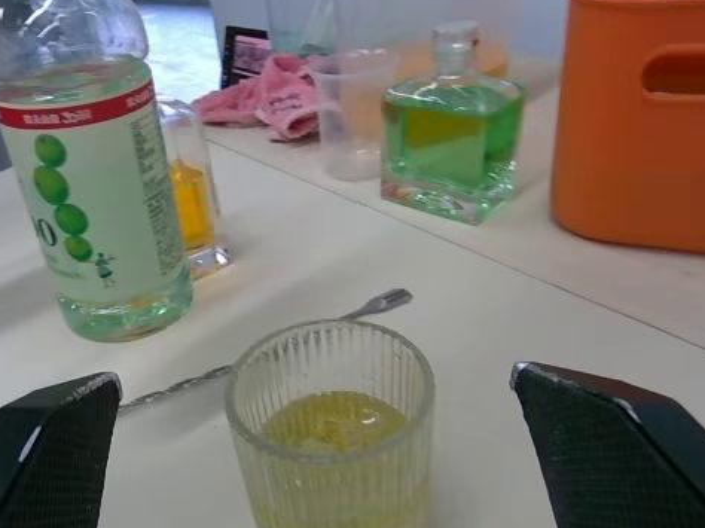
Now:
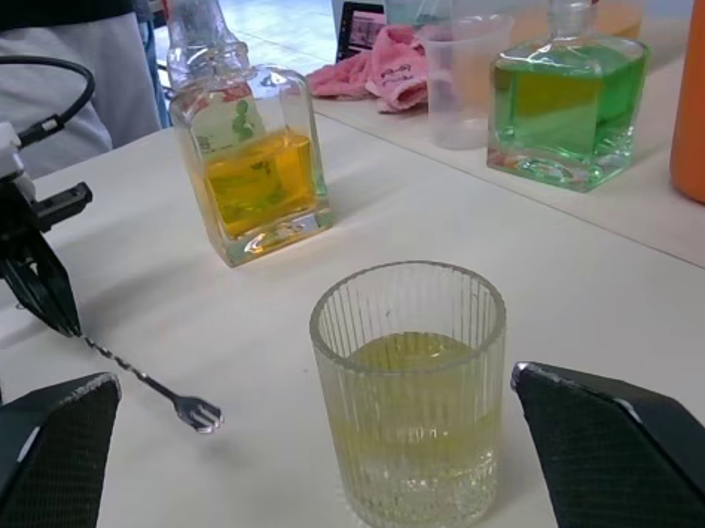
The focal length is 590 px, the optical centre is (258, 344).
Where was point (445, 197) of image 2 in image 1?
[343, 229]
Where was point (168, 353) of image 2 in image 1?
hidden
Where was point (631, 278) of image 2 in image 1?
[527, 312]
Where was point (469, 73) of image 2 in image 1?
[358, 105]
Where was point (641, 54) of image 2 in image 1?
[519, 94]
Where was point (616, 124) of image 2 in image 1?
[499, 158]
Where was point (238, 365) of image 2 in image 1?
[140, 423]
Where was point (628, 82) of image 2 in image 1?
[509, 120]
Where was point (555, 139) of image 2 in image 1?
[445, 172]
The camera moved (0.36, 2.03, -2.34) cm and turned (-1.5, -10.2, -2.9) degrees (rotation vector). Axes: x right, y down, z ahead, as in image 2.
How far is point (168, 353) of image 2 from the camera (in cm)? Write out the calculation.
Same point in image 1: hidden, so can't triangulate
Depth ~ 36.9 cm
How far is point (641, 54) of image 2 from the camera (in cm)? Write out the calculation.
Same point in image 1: (519, 94)
Lens distortion: too large to triangulate
Depth ~ 38.5 cm
